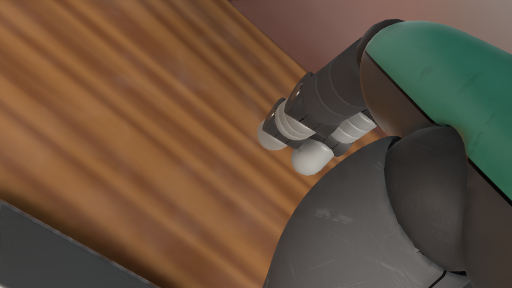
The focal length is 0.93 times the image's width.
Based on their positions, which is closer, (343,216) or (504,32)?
(343,216)

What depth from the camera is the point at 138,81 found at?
28.9cm

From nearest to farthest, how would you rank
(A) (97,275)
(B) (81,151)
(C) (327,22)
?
(A) (97,275), (B) (81,151), (C) (327,22)

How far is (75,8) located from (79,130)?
0.083m

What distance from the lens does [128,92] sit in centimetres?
28.0

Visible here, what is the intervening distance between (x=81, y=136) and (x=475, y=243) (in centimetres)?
21.2

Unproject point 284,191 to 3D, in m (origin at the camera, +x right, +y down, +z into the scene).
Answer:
(0.019, 0.032, 0.322)

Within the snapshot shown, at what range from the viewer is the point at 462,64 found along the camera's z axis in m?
0.106

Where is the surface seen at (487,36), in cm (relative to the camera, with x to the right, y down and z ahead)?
(29.6, -13.8, 61.0)

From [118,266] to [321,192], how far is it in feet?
0.477

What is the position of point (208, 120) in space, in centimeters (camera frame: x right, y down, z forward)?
(-3.1, -1.5, 30.9)

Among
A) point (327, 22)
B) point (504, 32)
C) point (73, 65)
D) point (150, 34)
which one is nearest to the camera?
point (73, 65)

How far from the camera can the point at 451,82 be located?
10.3 cm

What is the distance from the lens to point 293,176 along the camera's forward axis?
33.4 centimetres

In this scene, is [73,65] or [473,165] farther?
[73,65]

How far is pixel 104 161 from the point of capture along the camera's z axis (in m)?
0.251

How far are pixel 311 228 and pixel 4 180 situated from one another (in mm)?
168

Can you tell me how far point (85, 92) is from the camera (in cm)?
26.3

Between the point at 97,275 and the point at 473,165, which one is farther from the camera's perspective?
the point at 97,275

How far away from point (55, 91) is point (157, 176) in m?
0.070

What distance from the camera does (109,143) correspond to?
25.7 cm

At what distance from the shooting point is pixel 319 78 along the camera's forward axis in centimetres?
18.6

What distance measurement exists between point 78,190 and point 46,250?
0.127 ft
